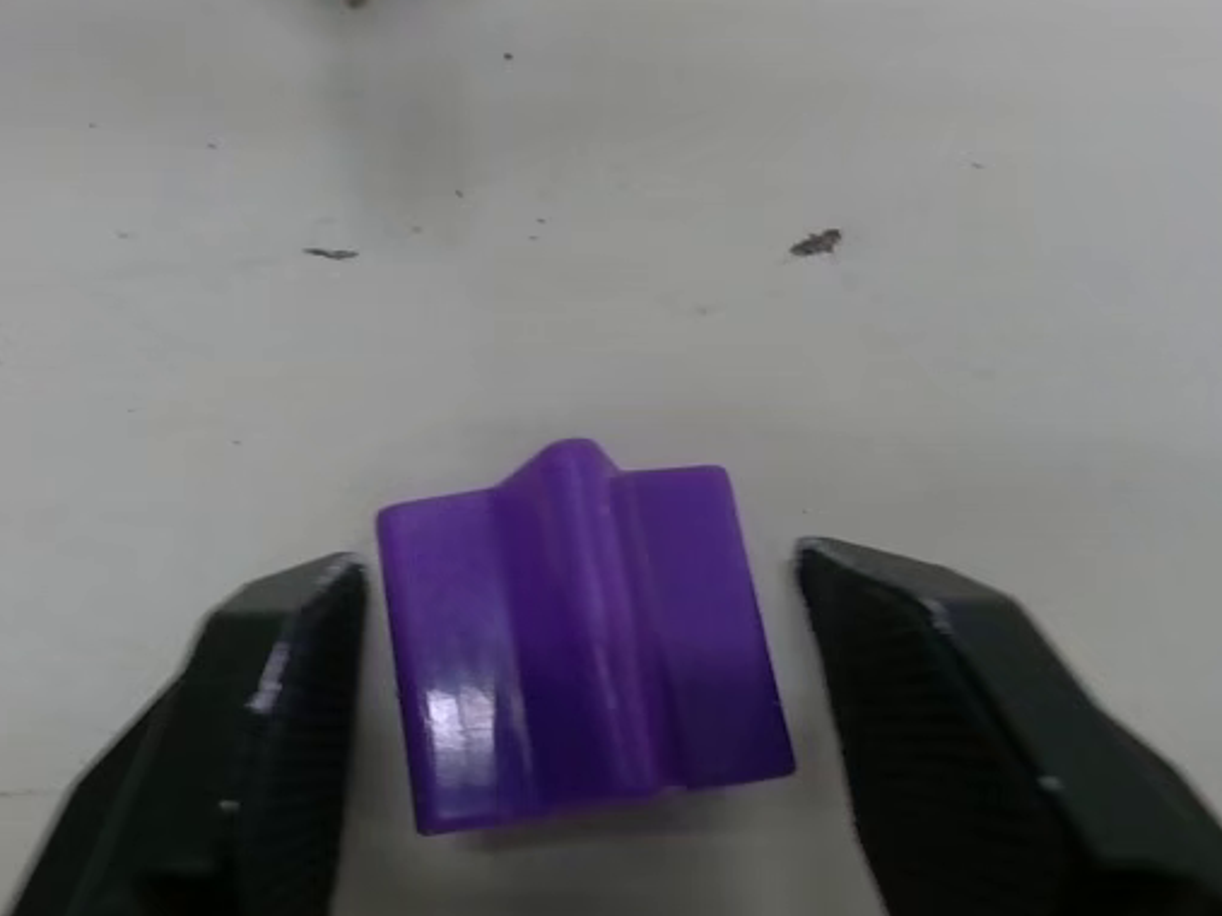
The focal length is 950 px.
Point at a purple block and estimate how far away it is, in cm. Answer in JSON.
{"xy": [577, 623], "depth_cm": 8.3}
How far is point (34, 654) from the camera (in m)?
0.100
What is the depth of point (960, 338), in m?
0.114
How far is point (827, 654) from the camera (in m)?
0.096
